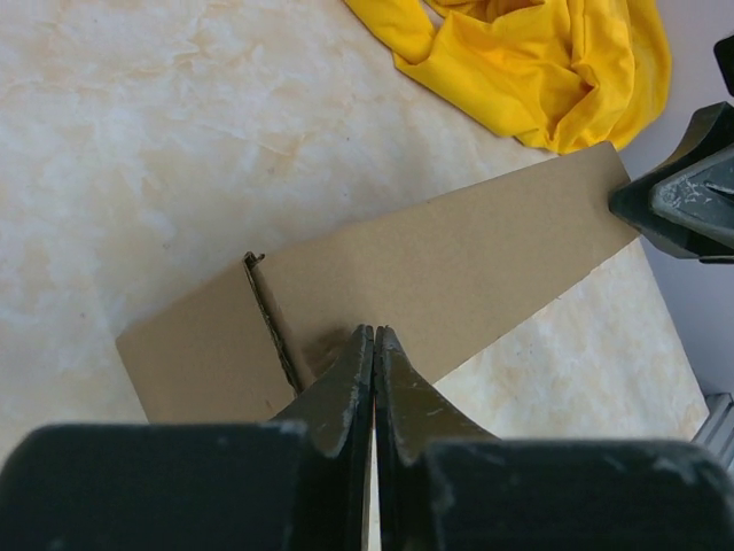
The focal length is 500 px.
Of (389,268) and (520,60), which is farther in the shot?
(520,60)

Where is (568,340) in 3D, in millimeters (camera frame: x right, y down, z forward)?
(221, 71, 540)

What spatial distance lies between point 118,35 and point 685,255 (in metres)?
0.395

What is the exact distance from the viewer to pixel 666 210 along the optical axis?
25.4 cm

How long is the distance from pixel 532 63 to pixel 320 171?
1.182 ft

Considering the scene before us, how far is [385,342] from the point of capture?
125 millimetres

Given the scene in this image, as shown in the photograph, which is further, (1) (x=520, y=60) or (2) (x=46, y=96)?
(1) (x=520, y=60)

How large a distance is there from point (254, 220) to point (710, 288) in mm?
712

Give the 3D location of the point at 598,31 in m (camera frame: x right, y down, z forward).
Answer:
(0.277, -0.292, 0.585)

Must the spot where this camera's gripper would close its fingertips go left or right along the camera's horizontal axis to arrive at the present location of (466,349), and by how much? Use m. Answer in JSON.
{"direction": "right", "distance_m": 0.034}

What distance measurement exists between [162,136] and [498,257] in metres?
0.243

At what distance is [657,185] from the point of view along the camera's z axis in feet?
0.831

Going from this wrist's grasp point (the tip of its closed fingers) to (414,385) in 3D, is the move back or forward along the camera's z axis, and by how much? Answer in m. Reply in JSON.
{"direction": "back", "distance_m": 0.053}

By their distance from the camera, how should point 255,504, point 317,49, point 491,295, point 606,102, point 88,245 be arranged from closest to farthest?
1. point 255,504
2. point 491,295
3. point 88,245
4. point 317,49
5. point 606,102

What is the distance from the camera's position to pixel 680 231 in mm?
288

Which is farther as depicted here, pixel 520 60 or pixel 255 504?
pixel 520 60

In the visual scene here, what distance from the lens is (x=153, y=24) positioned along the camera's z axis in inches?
13.64

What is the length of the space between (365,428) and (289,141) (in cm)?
34.4

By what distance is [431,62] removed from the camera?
473 mm

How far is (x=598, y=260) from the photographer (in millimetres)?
255

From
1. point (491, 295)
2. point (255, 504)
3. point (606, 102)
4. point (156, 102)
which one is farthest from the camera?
point (606, 102)

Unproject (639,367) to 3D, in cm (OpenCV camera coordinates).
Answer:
(34.1, 11.6, 61.3)

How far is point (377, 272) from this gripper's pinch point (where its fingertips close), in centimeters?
2.5

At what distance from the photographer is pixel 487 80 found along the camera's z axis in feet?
1.720

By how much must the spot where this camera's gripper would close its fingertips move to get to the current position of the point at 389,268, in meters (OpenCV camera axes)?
(0.006, -0.022, 0.018)

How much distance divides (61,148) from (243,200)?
0.113 m

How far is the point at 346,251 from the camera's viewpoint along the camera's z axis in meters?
0.158
